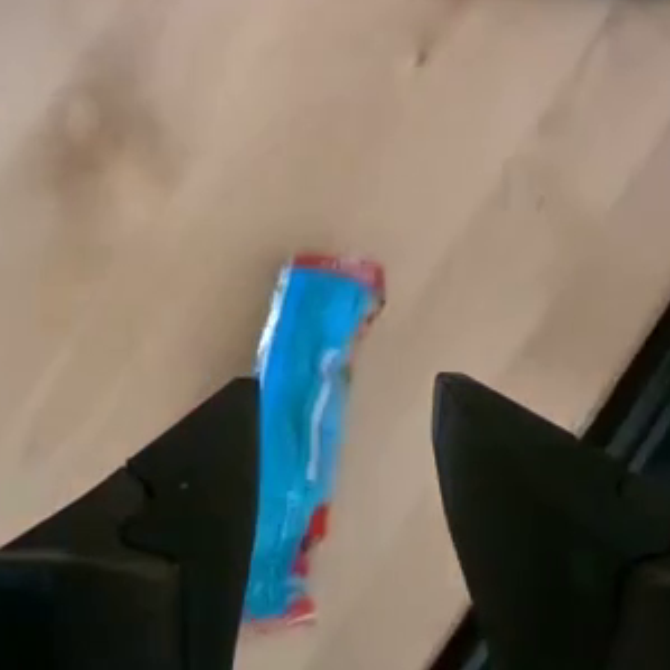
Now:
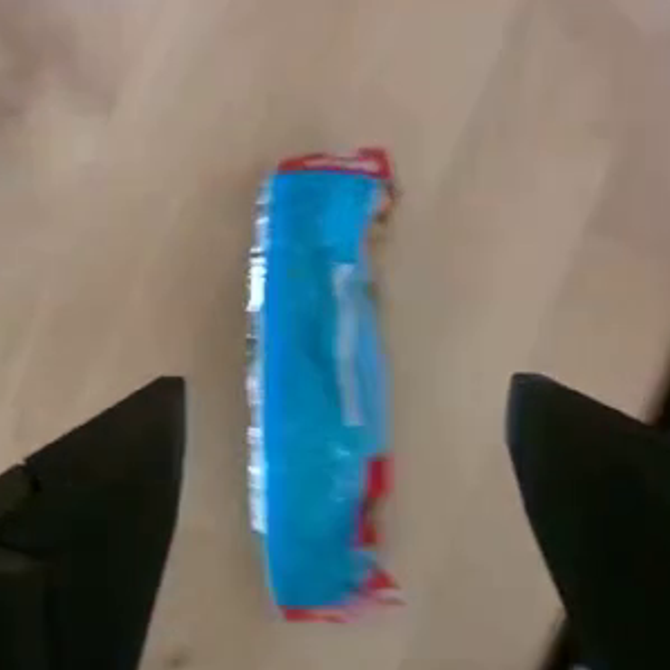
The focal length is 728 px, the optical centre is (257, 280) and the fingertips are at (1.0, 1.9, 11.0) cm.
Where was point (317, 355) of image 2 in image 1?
[296, 418]
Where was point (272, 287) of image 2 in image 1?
[273, 358]
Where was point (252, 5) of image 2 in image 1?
[302, 126]
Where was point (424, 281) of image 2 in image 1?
[386, 372]
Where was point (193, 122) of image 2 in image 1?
[237, 208]
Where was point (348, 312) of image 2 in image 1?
[326, 387]
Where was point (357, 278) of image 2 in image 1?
[338, 363]
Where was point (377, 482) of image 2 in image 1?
[317, 527]
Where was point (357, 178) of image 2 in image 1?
[357, 284]
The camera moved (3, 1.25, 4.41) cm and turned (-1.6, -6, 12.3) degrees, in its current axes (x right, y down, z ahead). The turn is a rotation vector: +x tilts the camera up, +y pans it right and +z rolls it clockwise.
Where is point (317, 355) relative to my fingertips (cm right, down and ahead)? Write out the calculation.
In image 1: (296, 418)
Lens distortion: small
With the camera's turn undone = (296, 418) rotated by (1.6, 6, -12.3) degrees = (399, 379)
Parallax in x = 399 - 317 = 82 px
Pixels from centre = 399 - 257 = 142 px
Depth = (focal length * move right - pixels from centre * move ahead) / parallax = (728 * 3 - 142 * 4.41) / 82 = (2184 - 626.22) / 82 = 1557.78 / 82 = 19.0 cm
Right of the camera = (x - centre x) * depth / focal length = (317 - 257) * 19.0 / 728 = 1.6 cm
Down from the camera = (y - centre y) * depth / focal length = (355 - 280) * 19.0 / 728 = 2.0 cm
From the fingertips = (right, down, depth) - fingertips = (1.6, 2.0, 19.0) - (1.0, 1.9, 11.0) = (0.6, 0.1, 8.0) cm
Between the fingers? no
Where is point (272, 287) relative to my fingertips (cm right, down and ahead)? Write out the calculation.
In image 1: (273, 358)
Lens distortion: small
With the camera's turn undone = (273, 358) rotated by (1.6, 6, -12.3) degrees = (363, 325)
Parallax in x = 363 - 272 = 91 px
Pixels from centre = 363 - 257 = 106 px
Depth = (focal length * move right - pixels from centre * move ahead) / parallax = (728 * 3 - 106 * 4.41) / 91 = (2184 - 467.46) / 91 = 1716.54 / 91 = 18.9 cm
Right of the camera = (x - centre x) * depth / focal length = (272 - 257) * 18.9 / 728 = 0.4 cm
Down from the camera = (y - centre y) * depth / focal length = (287 - 280) * 18.9 / 728 = 0.2 cm
From the fingertips = (right, down, depth) - fingertips = (0.4, 0.2, 18.9) - (1.0, 1.9, 11.0) = (-0.6, -1.7, 7.9) cm
Between the fingers? no
